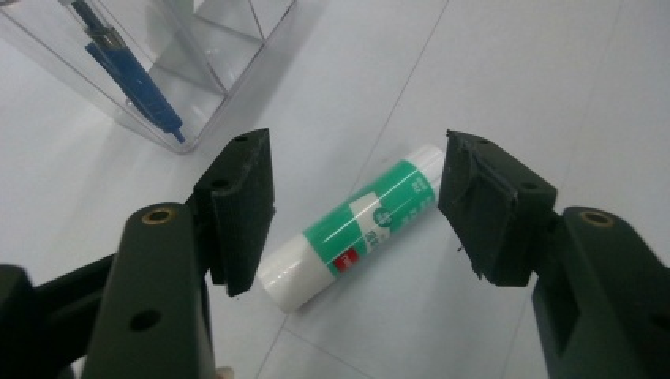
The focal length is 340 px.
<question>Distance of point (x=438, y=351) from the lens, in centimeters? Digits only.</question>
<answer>14.7</answer>
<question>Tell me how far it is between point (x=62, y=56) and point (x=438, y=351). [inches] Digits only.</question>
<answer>7.1</answer>
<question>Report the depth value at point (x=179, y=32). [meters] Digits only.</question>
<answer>0.148</answer>
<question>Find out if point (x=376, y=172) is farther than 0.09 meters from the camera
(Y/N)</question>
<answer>Y</answer>
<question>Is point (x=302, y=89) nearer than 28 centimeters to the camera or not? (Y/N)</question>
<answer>Y</answer>
